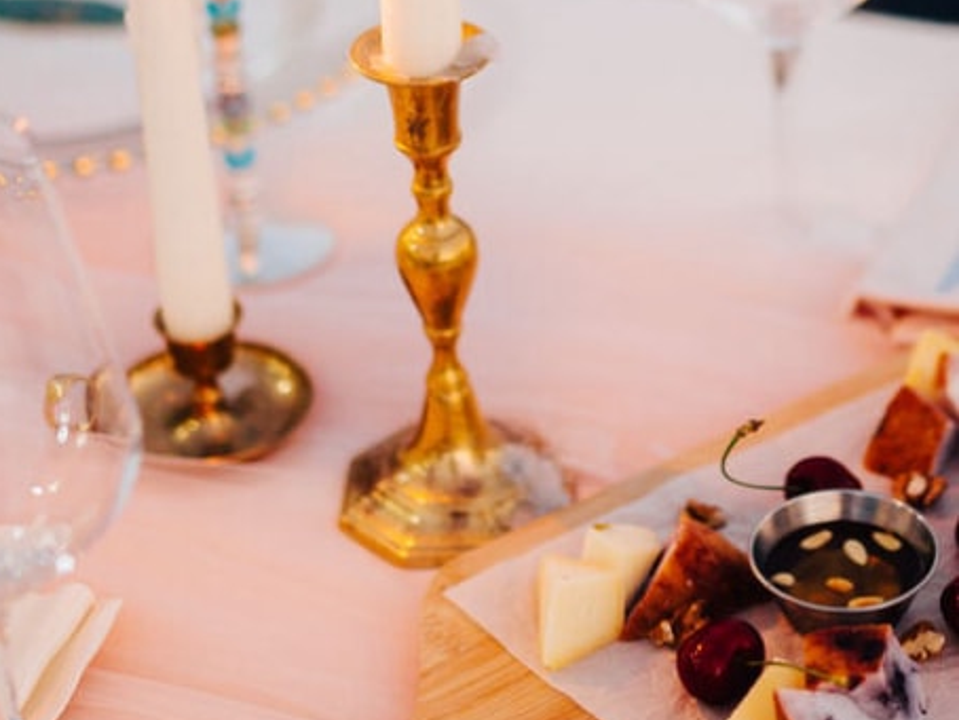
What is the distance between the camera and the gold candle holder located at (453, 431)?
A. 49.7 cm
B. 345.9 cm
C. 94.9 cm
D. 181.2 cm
C

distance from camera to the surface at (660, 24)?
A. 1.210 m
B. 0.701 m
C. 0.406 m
A

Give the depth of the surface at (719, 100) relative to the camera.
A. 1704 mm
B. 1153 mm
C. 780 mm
B

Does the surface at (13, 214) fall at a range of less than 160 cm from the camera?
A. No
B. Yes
B

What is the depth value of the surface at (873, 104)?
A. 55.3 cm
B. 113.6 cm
B

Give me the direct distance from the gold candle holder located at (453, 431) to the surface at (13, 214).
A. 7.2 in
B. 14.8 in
A

